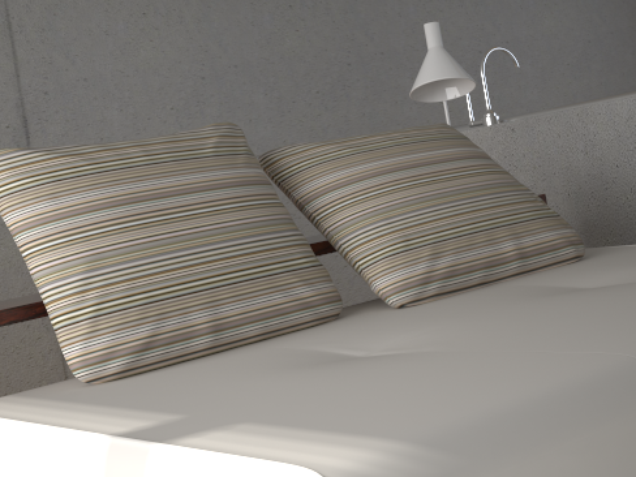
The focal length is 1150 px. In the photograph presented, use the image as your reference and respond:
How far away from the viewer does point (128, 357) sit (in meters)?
2.73

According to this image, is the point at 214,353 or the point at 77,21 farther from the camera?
the point at 77,21

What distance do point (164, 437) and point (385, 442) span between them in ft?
1.54

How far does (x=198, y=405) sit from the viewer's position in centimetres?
220

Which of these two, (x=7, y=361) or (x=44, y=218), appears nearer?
(x=44, y=218)

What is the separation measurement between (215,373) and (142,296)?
33 centimetres

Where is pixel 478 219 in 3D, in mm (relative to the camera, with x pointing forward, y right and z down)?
(3344, 468, -56)

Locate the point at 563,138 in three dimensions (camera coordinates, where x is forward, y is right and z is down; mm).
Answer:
(4669, 1005, -407)

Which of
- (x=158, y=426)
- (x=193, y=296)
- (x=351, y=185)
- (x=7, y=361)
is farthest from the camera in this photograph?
(x=7, y=361)

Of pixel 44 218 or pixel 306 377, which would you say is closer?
pixel 306 377

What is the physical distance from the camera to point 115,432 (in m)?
2.09

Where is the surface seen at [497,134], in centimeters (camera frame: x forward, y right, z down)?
(497, 78, -45)

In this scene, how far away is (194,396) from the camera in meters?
2.31

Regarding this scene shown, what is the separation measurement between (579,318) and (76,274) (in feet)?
3.89

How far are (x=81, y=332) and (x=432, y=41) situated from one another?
78.6 inches

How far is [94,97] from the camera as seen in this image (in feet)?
18.7

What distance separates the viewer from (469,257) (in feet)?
10.7

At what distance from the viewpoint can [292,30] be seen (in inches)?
253

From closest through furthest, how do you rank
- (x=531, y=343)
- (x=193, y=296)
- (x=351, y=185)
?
1. (x=531, y=343)
2. (x=193, y=296)
3. (x=351, y=185)

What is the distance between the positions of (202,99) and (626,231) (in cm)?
250

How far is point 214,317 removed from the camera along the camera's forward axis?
286cm

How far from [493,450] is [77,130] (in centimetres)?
428

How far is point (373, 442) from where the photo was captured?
5.45 ft
